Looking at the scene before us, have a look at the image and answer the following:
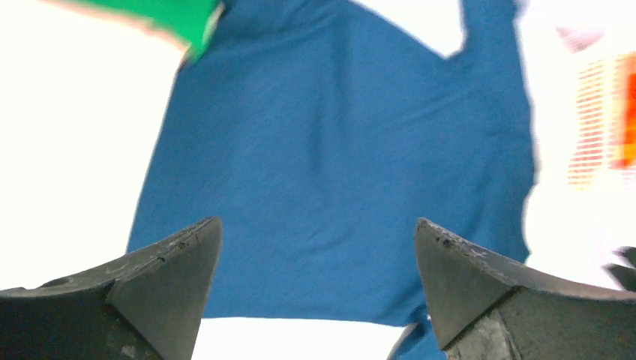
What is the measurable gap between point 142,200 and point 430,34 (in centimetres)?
43.0

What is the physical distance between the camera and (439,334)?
0.116m

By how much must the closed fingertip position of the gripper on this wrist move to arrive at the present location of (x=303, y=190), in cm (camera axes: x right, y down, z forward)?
(-1.7, -1.0, 22.5)

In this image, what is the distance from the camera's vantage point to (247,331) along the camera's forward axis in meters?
0.349

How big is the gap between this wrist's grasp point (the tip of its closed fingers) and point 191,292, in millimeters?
59

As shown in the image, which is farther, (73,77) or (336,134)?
(336,134)

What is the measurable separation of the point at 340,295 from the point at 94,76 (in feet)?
1.126

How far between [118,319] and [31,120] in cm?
28.5

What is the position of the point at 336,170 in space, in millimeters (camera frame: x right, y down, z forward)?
(20, -16, 394)

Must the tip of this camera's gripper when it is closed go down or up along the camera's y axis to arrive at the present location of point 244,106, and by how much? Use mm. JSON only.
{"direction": "up", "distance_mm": 101}

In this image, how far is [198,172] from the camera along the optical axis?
324 millimetres

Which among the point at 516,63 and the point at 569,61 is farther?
the point at 569,61

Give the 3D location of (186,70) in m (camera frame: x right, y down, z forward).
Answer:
(-0.132, -0.112, 0.318)

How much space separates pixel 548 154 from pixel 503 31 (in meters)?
0.241

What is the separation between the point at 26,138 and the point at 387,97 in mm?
378

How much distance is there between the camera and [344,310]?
0.400 metres

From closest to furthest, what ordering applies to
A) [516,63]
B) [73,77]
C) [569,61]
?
[73,77]
[516,63]
[569,61]

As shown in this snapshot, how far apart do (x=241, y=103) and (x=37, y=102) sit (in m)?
0.172

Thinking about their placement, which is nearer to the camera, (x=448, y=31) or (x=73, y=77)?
(x=73, y=77)

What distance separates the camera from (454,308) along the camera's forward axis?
0.103 m

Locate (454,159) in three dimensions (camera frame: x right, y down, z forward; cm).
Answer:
(20.3, -3.6, 48.2)

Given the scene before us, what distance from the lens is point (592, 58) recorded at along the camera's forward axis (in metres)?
0.590

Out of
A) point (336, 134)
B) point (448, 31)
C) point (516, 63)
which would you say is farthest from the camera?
point (516, 63)

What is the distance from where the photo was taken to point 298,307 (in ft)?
1.223

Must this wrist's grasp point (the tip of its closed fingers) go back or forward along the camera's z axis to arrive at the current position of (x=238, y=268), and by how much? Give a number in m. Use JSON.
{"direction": "forward", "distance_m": 0.194}

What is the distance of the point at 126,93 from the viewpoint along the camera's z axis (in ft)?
0.969

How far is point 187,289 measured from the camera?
111 millimetres
